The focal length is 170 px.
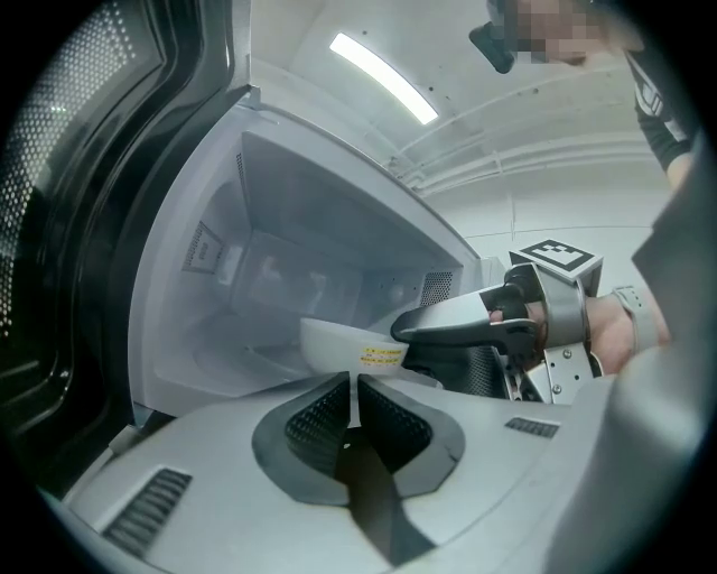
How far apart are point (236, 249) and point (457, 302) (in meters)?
0.342

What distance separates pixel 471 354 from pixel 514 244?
2.152m

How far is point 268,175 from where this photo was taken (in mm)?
131

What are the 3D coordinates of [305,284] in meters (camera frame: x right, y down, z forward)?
(-0.124, -0.009, 0.373)

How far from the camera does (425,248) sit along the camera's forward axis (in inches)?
7.85

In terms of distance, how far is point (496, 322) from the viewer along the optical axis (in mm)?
93

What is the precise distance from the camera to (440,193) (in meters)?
2.456

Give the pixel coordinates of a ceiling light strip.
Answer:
(383,77)

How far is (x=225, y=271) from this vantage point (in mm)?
253

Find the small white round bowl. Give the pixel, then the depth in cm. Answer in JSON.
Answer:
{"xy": [338, 342], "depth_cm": 11.6}

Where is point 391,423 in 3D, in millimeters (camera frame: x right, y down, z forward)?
(16, 67, 71)

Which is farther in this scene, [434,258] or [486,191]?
[486,191]

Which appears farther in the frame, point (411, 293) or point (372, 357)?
point (411, 293)

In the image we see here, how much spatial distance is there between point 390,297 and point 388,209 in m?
0.200

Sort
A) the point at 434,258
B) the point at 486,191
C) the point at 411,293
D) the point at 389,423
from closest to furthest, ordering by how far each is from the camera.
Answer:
the point at 389,423, the point at 434,258, the point at 411,293, the point at 486,191

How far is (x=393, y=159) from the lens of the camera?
223.6 centimetres

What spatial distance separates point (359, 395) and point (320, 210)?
185mm

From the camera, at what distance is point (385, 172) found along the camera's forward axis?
0.135 meters

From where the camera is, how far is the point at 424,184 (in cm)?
218.3
